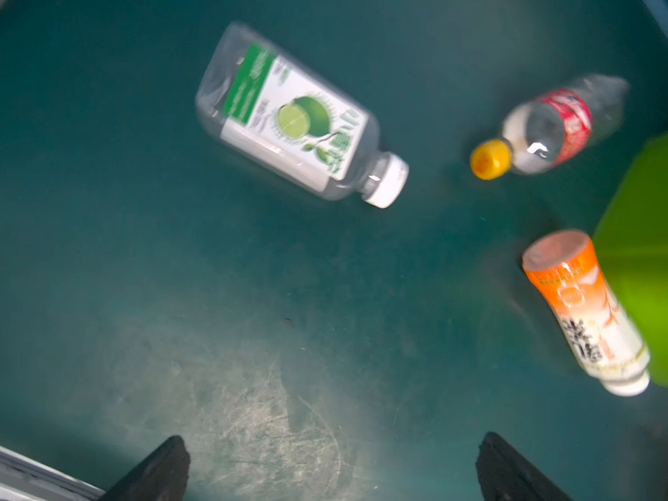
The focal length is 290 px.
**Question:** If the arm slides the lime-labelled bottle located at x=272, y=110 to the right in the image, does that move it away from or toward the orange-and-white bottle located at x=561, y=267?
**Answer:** Toward.

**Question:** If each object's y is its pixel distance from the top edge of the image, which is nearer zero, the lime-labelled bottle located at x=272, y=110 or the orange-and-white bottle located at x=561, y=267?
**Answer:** The lime-labelled bottle.

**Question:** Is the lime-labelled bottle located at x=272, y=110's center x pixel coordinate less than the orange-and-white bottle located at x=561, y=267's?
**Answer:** Yes.

